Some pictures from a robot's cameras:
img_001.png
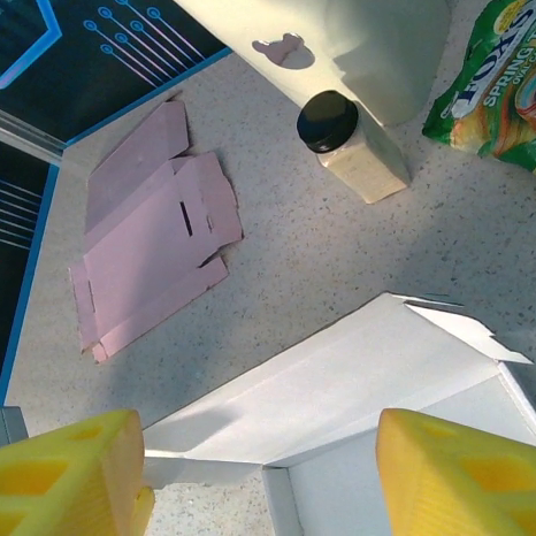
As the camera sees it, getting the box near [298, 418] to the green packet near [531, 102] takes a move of 0.154 metres right, 0.202 metres up and 0.013 metres forward.
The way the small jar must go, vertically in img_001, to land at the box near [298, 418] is down.
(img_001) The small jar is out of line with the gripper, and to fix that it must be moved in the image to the left.
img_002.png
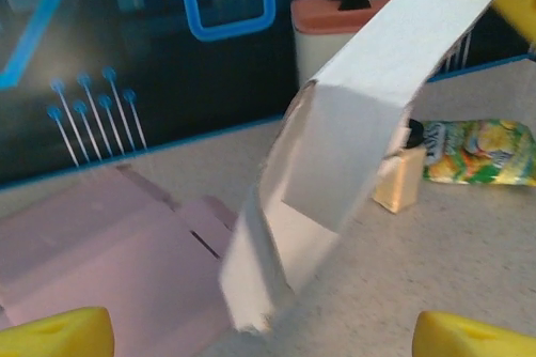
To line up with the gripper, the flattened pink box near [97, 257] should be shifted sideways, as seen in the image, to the right.
